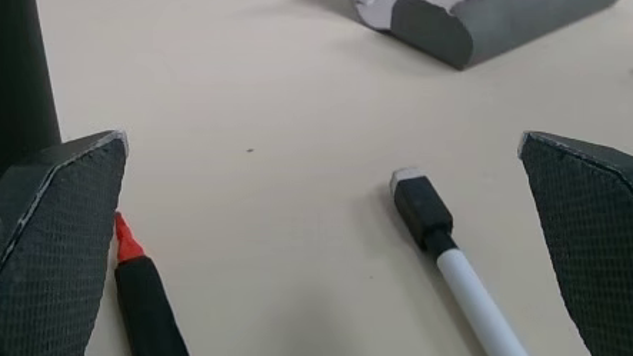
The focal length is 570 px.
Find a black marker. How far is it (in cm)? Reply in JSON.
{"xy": [149, 328], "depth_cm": 15.1}
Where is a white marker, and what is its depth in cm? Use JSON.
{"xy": [486, 312], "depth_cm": 15.3}
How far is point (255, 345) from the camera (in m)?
0.151
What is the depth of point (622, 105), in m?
0.258
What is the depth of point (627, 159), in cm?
8.1
